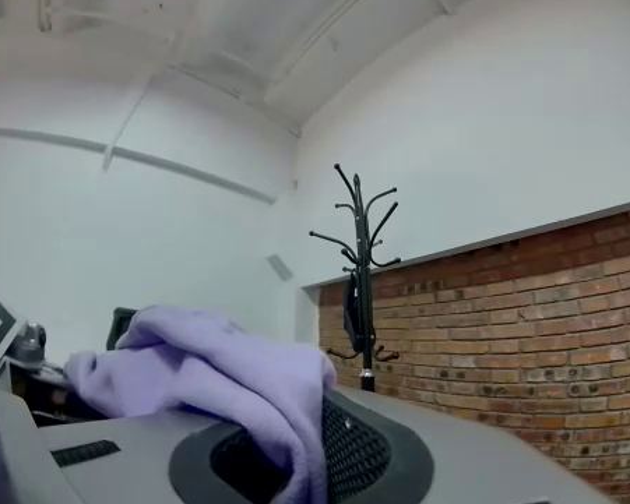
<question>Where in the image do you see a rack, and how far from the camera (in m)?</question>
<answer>(361, 277), 0.72 m</answer>
